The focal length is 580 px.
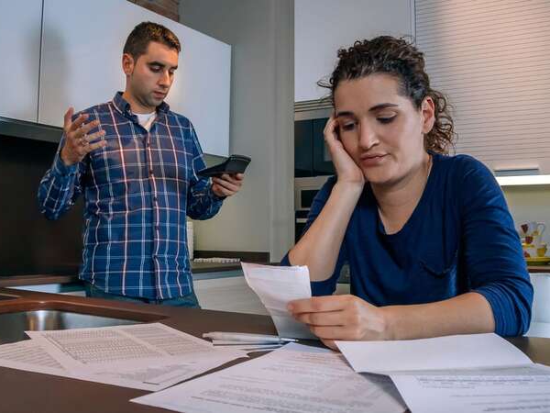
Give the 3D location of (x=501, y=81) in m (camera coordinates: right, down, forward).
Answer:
(1.09, -0.60, 2.76)

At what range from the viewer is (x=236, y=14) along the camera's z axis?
342 cm

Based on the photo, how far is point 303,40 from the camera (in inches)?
126

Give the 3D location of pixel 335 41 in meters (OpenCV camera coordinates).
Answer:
(0.32, -0.89, 3.11)

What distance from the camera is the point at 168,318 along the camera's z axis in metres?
1.09

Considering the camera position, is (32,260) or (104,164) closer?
(104,164)

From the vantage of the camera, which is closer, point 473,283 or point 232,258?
point 473,283

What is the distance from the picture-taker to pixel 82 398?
57 cm

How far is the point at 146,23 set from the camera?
2.17 meters

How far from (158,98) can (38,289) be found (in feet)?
2.58

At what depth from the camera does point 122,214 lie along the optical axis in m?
2.00

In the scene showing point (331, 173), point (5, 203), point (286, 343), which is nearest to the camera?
point (286, 343)

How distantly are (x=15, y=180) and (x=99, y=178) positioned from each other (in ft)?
2.13

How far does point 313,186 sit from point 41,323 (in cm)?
218

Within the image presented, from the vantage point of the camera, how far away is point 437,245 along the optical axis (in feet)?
3.91

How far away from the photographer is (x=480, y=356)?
2.32 ft

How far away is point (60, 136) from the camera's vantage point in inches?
92.1

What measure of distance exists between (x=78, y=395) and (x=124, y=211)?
4.80 feet

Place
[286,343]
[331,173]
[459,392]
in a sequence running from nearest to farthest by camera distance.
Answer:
[459,392] → [286,343] → [331,173]

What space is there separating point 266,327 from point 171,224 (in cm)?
115

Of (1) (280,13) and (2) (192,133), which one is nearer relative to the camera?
(2) (192,133)

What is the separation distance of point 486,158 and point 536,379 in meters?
2.34

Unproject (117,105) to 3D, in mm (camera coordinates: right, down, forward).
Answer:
(-563, -363, 2074)
